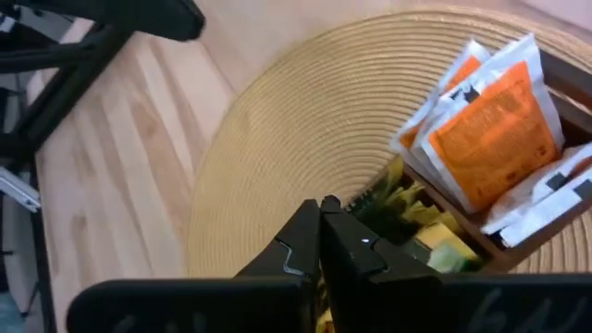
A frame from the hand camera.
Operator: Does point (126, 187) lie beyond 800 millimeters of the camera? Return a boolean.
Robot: False
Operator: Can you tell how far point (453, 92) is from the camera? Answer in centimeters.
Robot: About 14.2 centimeters.
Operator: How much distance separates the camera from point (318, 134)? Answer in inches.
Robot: About 10.3 inches.
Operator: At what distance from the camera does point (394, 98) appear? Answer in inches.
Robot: About 9.3 inches.
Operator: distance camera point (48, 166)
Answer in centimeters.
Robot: About 49.1 centimeters.
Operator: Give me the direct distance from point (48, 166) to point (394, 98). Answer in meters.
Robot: About 0.548 meters.
